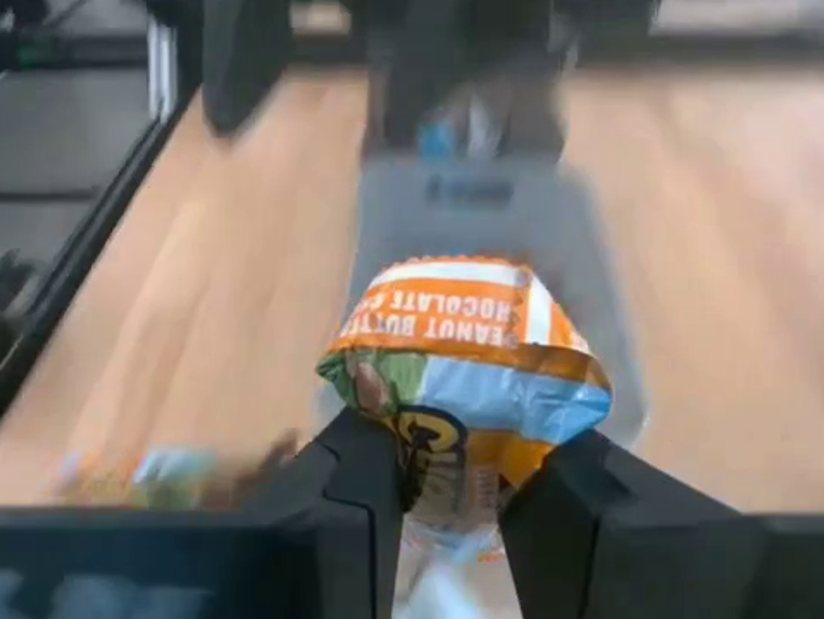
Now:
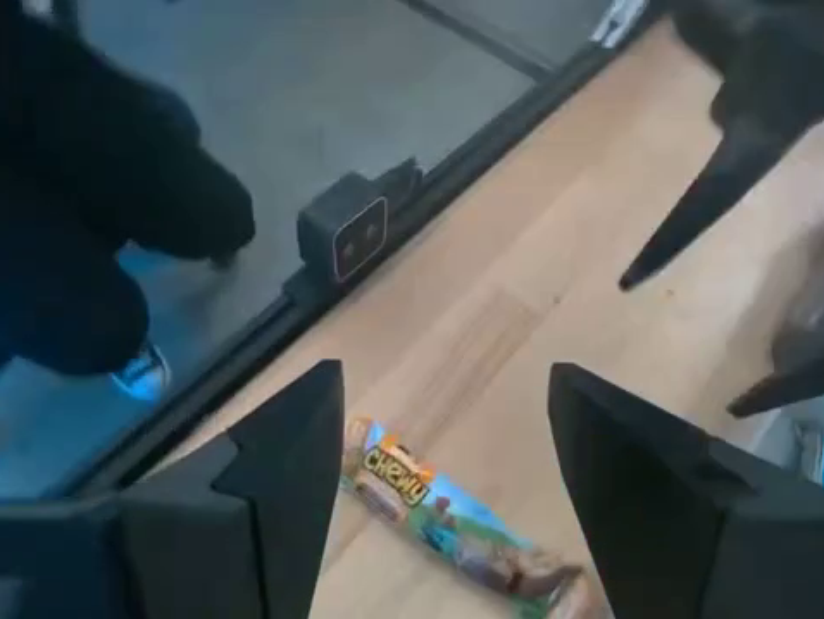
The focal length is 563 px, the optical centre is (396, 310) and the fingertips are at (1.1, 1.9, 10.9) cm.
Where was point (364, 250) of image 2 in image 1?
[2, 344]
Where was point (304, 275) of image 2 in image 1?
out of view
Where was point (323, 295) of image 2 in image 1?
out of view
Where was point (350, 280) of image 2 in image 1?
[6, 377]
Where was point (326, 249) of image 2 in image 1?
out of view
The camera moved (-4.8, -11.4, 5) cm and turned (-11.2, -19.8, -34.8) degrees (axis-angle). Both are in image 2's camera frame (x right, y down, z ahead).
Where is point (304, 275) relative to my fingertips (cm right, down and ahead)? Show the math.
In image 1: out of view, so can't triangulate
Depth ~ 32.5 cm
Right of the camera = (x - centre x) * depth / focal length = (304 - 396) * 32.5 / 563 = -5.3 cm
Down from the camera = (y - centre y) * depth / focal length = (275 - 310) * 32.5 / 563 = -2.0 cm
Offset = (right, down, depth) - fingertips = (-5.3, -2.0, 32.5) - (1.1, 1.9, 10.9) = (-6.4, -3.9, 21.6) cm
Between the fingers? no
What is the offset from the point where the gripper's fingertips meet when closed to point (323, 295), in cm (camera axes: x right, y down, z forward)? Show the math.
In image 1: out of view, so can't triangulate
Depth ~ 31.8 cm
Right of the camera = (x - centre x) * depth / focal length = (323 - 396) * 31.8 / 563 = -4.1 cm
Down from the camera = (y - centre y) * depth / focal length = (295 - 310) * 31.8 / 563 = -0.8 cm
Offset = (right, down, depth) - fingertips = (-4.1, -0.8, 31.8) - (1.1, 1.9, 10.9) = (-5.2, -2.7, 20.9) cm
Between the fingers? no
